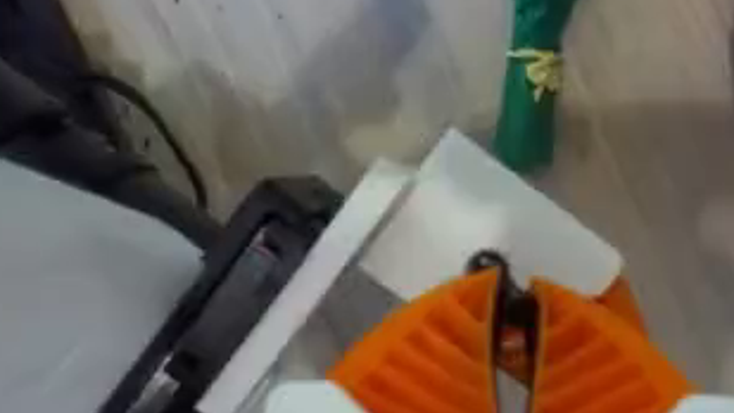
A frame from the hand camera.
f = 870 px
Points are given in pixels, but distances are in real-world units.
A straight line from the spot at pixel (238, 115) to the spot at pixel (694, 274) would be 21.3 centimetres long.
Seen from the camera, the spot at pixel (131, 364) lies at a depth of 20.6 centimetres.
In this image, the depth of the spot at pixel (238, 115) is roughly 40.2 centimetres.
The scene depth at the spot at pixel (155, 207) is 22.6 centimetres.
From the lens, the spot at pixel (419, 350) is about 17.0 centimetres away.
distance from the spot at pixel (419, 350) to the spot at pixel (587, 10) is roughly 23.6 centimetres
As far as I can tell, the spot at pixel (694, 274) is 35.9 centimetres from the camera.
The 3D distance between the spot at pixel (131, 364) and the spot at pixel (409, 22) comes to 22.1 centimetres.
